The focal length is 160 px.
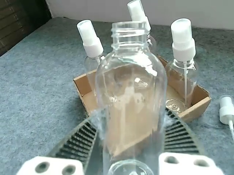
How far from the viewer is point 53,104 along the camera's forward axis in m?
0.306

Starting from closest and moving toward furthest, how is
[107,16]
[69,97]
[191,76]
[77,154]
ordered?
[77,154] → [191,76] → [69,97] → [107,16]

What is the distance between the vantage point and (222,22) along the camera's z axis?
1.275 feet

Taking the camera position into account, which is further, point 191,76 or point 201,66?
point 201,66

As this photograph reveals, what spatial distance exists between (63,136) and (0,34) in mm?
397

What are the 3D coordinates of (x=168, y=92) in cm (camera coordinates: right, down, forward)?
(8.9, 1.0, 28.4)

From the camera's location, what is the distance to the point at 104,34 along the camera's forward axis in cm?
45.1

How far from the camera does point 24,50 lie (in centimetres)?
45.0

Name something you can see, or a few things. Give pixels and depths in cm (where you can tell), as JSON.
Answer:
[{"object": "cardboard box", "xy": [191, 109], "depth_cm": 21.2}, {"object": "uncapped bottle", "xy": [129, 102]}]

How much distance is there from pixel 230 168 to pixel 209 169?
0.175 meters

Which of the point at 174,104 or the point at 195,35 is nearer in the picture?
the point at 174,104

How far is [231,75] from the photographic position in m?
0.297

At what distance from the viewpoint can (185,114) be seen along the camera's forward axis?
208mm

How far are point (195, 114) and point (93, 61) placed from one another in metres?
0.158

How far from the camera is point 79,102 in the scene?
30.0cm

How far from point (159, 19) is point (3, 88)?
0.410 meters

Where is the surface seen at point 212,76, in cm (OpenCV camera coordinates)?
(17.4, -1.9, 30.0)

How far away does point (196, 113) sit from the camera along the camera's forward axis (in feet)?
0.755
